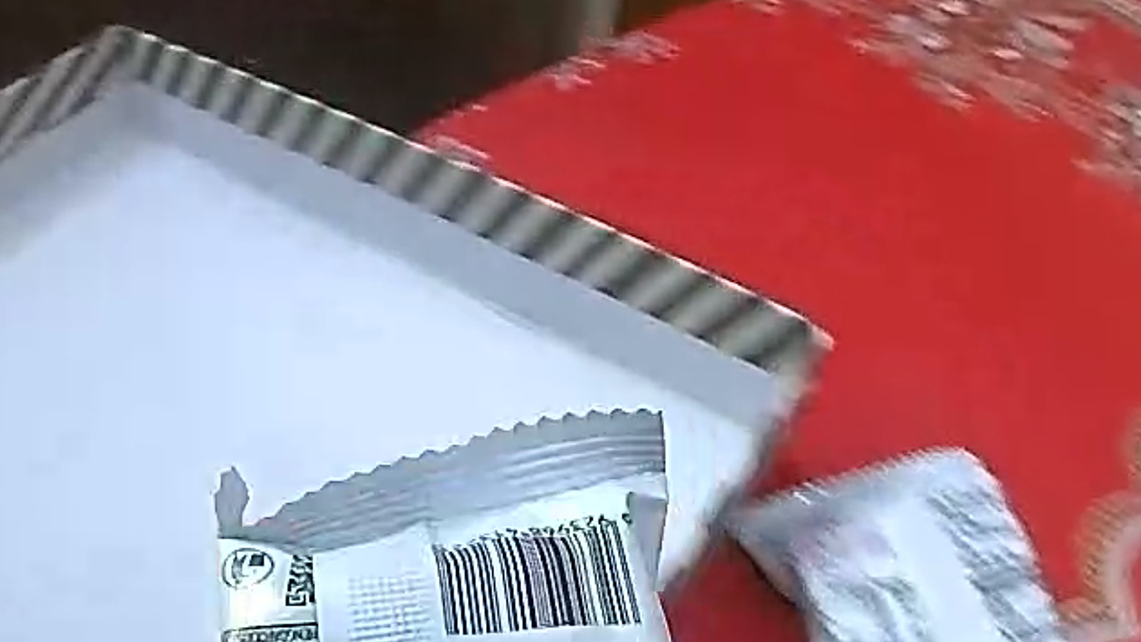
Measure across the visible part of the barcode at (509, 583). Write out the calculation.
Real size ~ 2.1 cm
Edge pixels: (442, 592), (629, 569)
Size in pixels = sqrt((629 - 442)**2 + (592 - 569)**2) = 188 px
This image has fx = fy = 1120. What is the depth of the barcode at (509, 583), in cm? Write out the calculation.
Distance from the camera = focal length * real size / size in pixels = 1120 * 2.1 / 188 = 12.5 cm
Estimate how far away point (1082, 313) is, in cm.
29.9
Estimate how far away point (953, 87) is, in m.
0.380
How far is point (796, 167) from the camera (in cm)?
33.4
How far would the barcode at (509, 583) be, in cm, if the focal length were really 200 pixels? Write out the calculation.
Distance from the camera = focal length * real size / size in pixels = 200 * 2.1 / 188 = 2.2 cm
